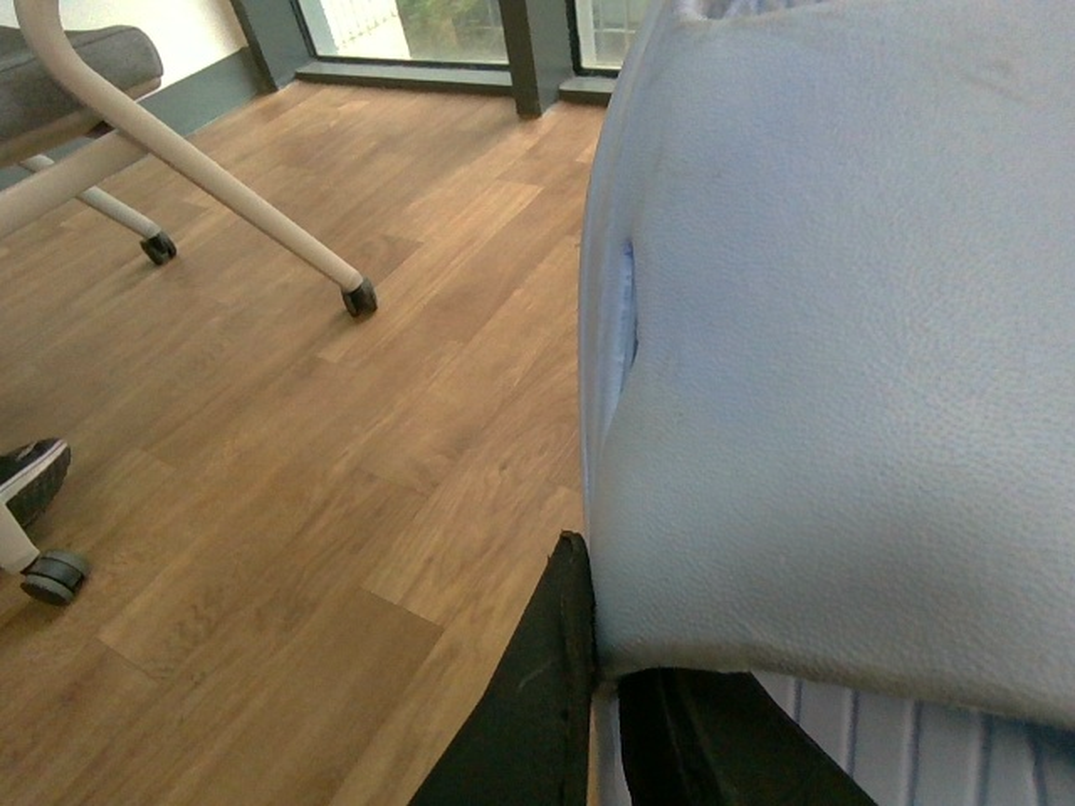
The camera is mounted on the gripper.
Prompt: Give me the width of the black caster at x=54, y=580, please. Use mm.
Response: I'd say 52 millimeters.

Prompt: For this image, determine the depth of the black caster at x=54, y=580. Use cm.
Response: I'd estimate 70.9 centimeters.

